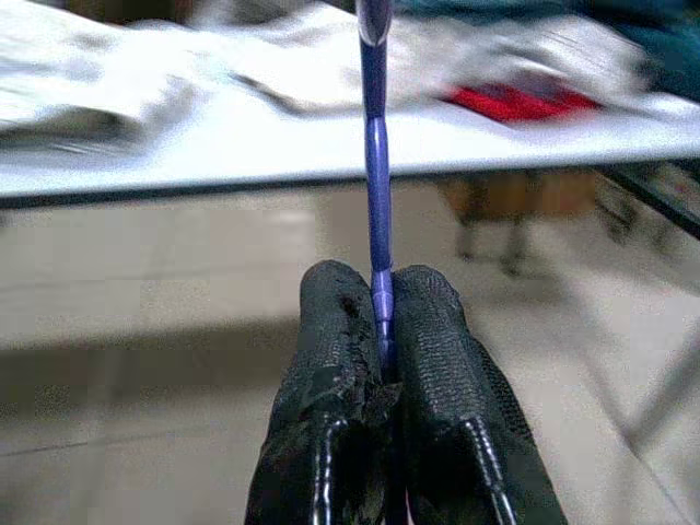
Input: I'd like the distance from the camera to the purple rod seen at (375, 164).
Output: 9.8 centimetres
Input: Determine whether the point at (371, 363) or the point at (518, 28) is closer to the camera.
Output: the point at (371, 363)
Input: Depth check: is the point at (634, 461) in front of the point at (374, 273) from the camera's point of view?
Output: no
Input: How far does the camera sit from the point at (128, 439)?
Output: 92.3 centimetres
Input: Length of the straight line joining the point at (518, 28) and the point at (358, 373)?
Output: 52.9 centimetres
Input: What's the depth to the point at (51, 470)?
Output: 87.3 centimetres
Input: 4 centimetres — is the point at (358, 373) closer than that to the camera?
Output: no
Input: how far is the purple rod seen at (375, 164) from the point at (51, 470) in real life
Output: 106.4 centimetres
